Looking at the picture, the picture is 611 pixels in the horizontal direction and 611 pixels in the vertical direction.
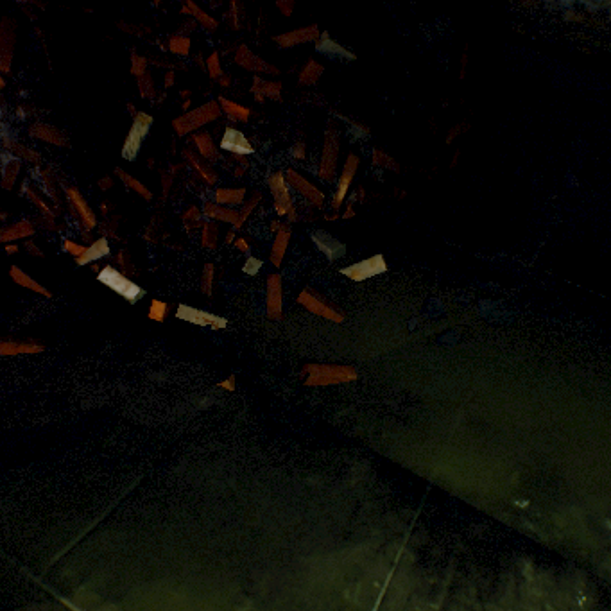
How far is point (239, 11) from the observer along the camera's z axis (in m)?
3.59

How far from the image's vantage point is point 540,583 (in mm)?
2741

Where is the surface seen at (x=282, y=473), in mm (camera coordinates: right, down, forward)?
(-127, 868, 2959)

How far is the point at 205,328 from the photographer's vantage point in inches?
139

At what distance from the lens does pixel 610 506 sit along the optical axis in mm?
3091

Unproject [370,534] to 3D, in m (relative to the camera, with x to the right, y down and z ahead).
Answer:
(0.31, 1.12, 2.81)

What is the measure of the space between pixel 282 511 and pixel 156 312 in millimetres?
1423

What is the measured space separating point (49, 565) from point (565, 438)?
2.72 meters

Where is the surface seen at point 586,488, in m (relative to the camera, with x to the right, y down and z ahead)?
(1.50, 0.98, 3.14)

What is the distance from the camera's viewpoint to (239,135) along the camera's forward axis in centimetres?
377

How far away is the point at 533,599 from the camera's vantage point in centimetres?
270

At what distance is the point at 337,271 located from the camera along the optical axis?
3.88 metres

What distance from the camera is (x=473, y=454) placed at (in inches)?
127

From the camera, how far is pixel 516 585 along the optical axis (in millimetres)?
2729

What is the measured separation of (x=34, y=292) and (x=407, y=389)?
93.4 inches
